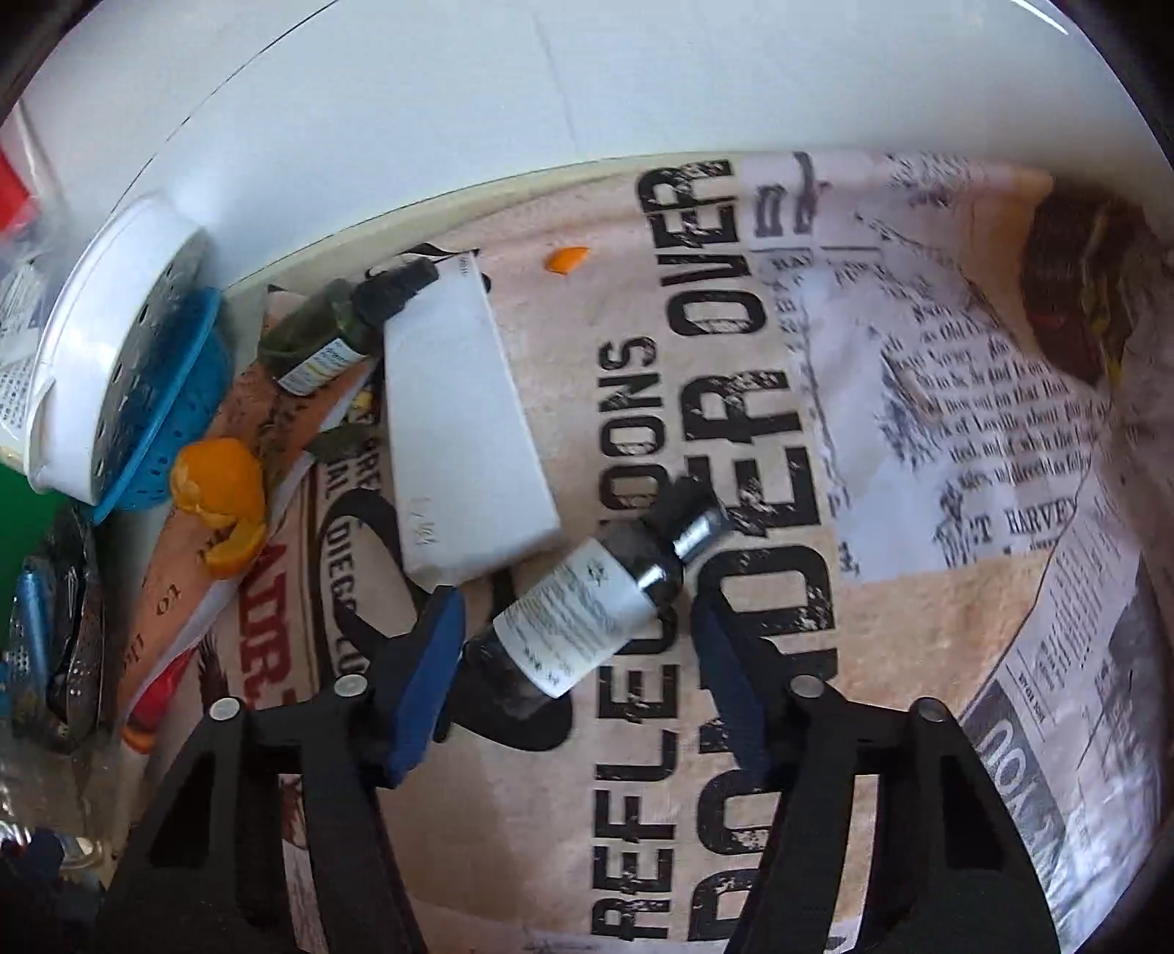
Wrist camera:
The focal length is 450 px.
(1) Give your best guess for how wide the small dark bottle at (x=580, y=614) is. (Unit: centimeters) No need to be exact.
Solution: 2 cm
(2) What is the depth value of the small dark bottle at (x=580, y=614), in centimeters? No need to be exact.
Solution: Somewhere near 10 cm.
